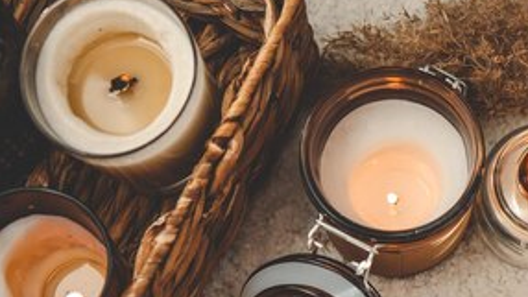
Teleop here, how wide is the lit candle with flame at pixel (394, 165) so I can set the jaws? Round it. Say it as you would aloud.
Eight centimetres
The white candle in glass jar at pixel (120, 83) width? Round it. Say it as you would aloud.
Nine centimetres
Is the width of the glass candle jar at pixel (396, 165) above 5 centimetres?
Yes
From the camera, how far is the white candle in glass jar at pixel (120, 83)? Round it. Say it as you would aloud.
Seventy-five centimetres
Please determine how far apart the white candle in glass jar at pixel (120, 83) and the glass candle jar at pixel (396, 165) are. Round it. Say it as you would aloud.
Sixteen centimetres
